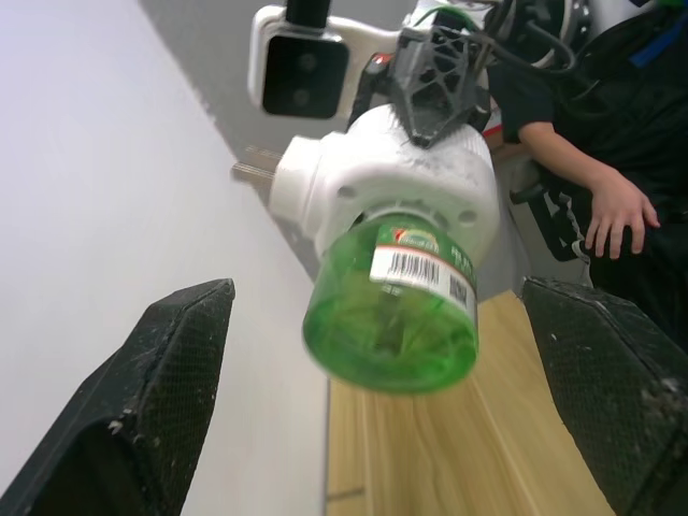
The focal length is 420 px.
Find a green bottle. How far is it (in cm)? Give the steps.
Pixel: (367, 344)
Edges: (390, 215), (390, 392)
Span in the image = 392 - 215 = 177 px
Actual span ≈ 4.9 cm
Depth = focal length · actual span / span in the image = 420 · 4.9 / 177 = 11.6 cm
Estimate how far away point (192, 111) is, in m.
0.691
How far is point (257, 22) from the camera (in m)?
0.197
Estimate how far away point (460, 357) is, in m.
0.106
